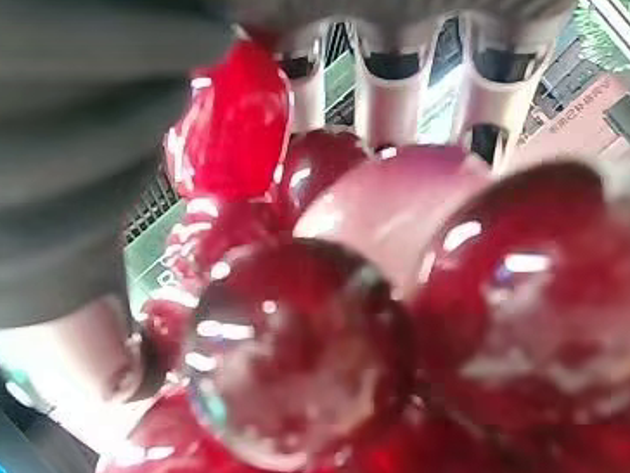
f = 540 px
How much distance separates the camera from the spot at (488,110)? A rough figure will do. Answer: ~5 in
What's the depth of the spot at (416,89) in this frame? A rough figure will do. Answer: ~6 in
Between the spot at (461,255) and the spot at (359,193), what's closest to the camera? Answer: The spot at (461,255)
